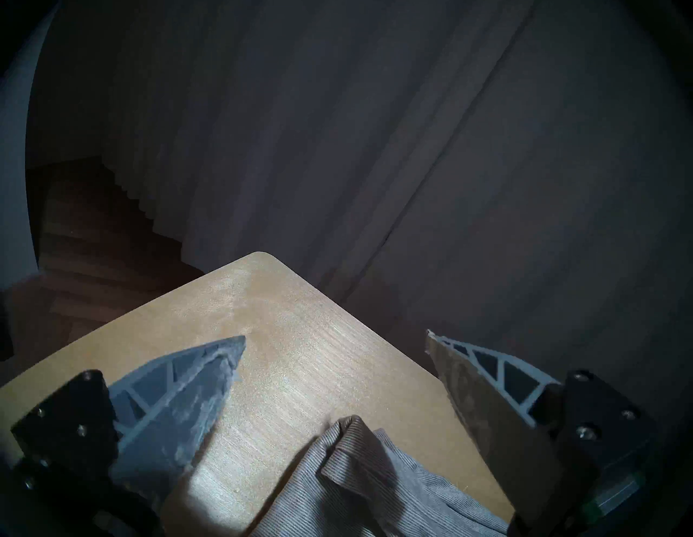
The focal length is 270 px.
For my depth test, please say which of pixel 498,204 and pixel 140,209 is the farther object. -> pixel 140,209
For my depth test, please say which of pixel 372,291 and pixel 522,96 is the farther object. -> pixel 372,291
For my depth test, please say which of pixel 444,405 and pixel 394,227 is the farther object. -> pixel 394,227
